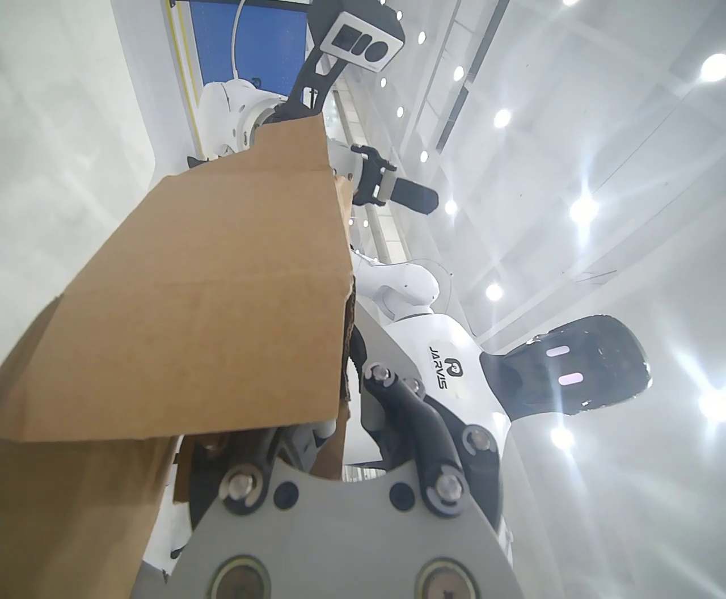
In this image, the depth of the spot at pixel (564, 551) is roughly 3.4 m.
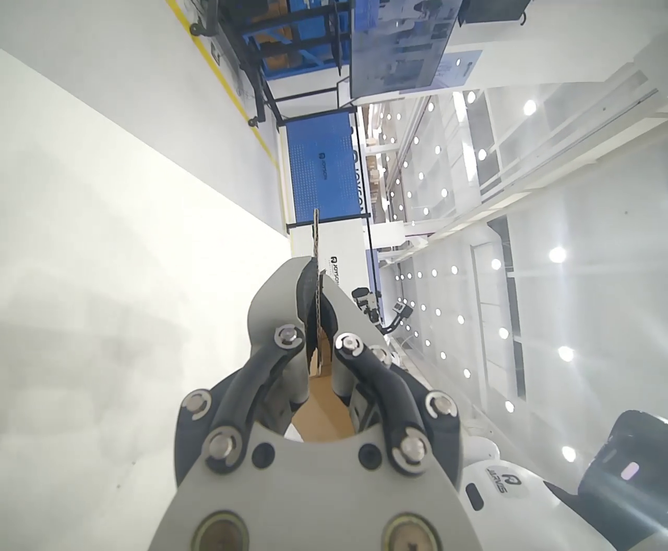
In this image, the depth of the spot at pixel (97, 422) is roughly 0.2 m.
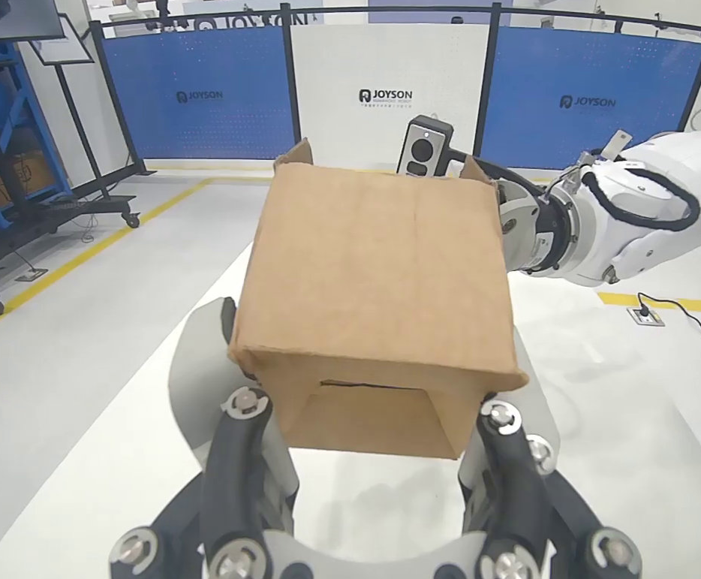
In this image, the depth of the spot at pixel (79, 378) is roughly 1.3 m.
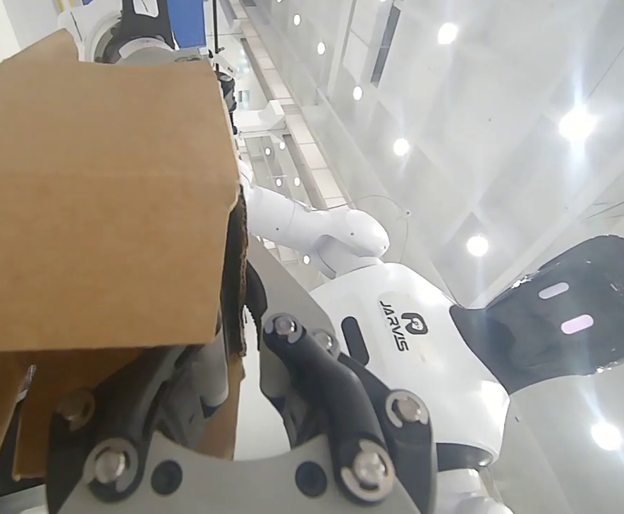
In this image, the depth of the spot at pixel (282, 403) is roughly 0.1 m.
